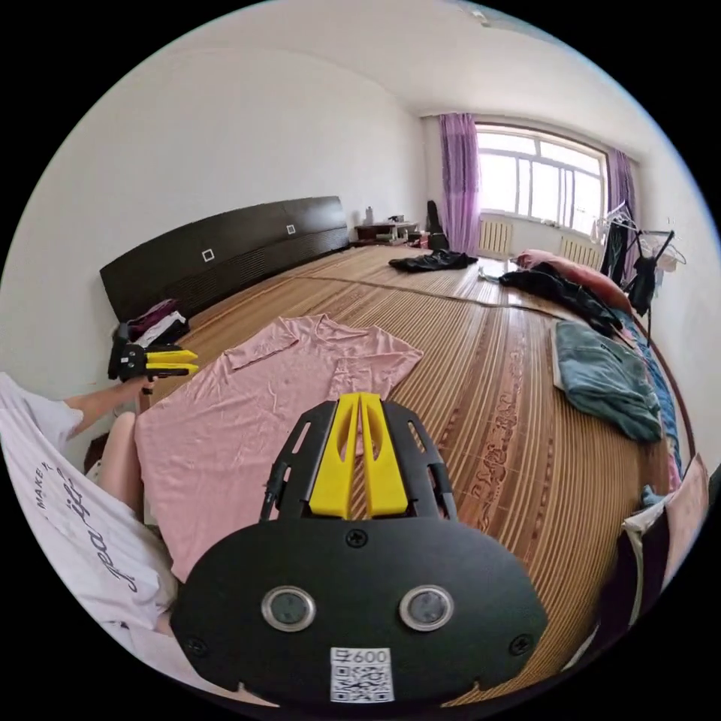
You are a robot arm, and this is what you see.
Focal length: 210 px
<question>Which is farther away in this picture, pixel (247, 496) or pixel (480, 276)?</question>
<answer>pixel (480, 276)</answer>
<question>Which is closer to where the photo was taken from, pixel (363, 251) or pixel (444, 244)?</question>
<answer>pixel (363, 251)</answer>
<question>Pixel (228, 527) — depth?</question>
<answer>268 mm</answer>
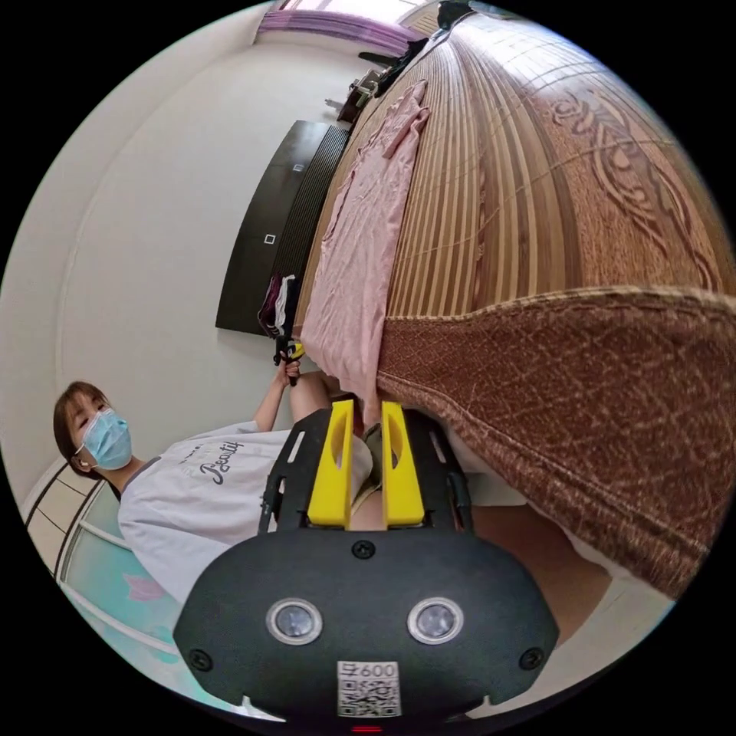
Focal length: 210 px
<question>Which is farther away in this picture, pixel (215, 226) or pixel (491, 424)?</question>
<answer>pixel (215, 226)</answer>
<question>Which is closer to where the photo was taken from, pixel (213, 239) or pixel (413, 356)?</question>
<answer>pixel (413, 356)</answer>
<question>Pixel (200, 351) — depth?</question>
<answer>1477 mm</answer>
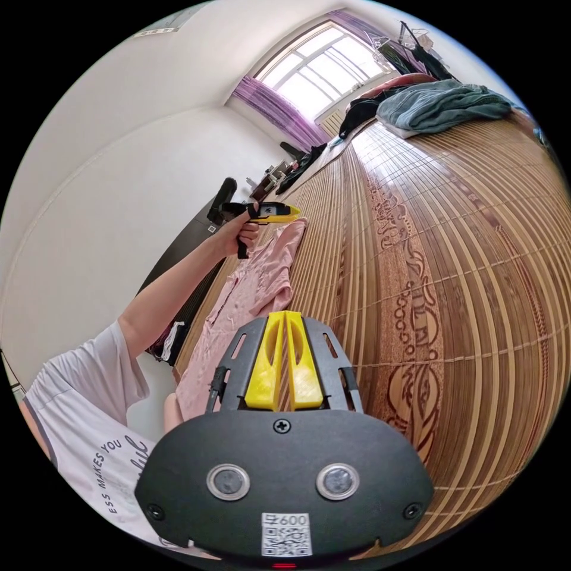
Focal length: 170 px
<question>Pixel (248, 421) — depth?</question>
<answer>42 mm</answer>
